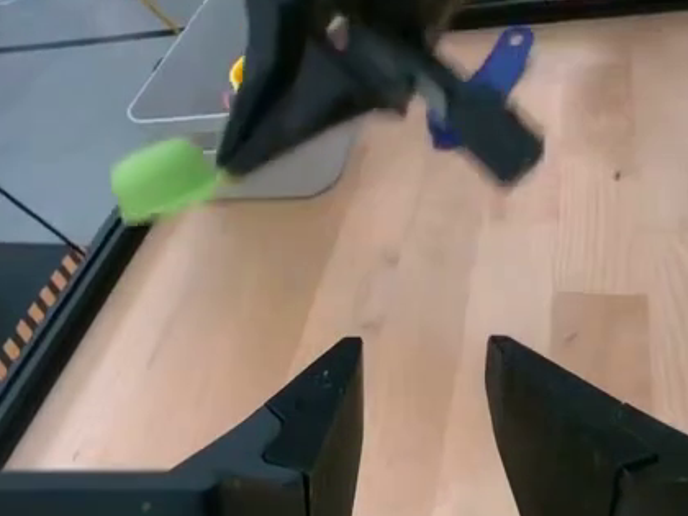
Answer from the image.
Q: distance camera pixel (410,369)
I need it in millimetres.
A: 283 millimetres
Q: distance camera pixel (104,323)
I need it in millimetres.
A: 371 millimetres
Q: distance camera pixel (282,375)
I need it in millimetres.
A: 304 millimetres
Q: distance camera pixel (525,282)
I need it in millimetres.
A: 297 millimetres
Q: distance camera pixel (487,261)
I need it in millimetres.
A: 313 millimetres
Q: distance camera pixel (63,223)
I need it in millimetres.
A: 2038 millimetres
